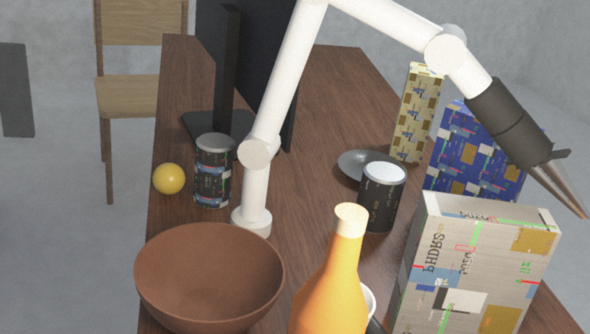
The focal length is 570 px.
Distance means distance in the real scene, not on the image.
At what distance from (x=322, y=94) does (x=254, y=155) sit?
2.293 ft

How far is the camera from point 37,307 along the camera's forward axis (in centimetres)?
197.7

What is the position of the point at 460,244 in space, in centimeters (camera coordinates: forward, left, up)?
(69.7, -20.4, -9.6)

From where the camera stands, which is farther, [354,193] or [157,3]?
[157,3]

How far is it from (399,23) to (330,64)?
1.02m

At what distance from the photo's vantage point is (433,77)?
3.733 ft

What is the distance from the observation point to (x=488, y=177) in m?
0.96

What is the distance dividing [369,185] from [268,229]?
0.608 ft

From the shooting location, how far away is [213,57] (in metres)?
1.27

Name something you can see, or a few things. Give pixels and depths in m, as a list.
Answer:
- monitor [241, 64]: 1.106 m
- ball [168, 178]: 0.978 m
- can [380, 195]: 0.946 m
- bowl [209, 277]: 0.827 m

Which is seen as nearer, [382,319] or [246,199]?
[382,319]

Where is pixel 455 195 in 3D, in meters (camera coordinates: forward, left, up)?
(0.724, -0.205, -0.037)

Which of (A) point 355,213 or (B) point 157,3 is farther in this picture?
(B) point 157,3

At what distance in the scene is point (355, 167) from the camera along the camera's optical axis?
3.872ft

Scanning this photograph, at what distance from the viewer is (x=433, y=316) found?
759 mm

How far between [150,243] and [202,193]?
0.693 ft

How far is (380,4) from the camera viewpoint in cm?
71.3

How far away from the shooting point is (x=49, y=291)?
2.05 meters
